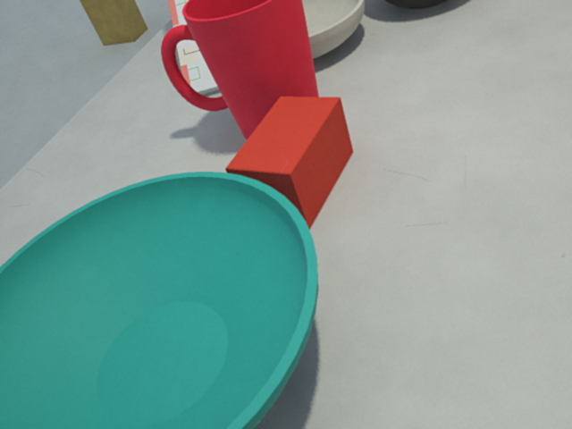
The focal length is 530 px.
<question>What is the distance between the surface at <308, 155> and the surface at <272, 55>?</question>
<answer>0.078 m</answer>
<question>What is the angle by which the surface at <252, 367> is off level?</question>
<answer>30 deg</answer>
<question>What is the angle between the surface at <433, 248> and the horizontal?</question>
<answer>0 deg</answer>
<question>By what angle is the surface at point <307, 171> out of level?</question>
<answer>90 deg</answer>
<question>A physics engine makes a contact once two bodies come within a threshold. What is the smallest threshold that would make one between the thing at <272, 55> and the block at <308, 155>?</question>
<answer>0.010 m</answer>
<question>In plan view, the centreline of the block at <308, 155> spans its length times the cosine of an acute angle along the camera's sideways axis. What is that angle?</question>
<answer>64 deg</answer>
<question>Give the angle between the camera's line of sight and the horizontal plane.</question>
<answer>40 deg</answer>
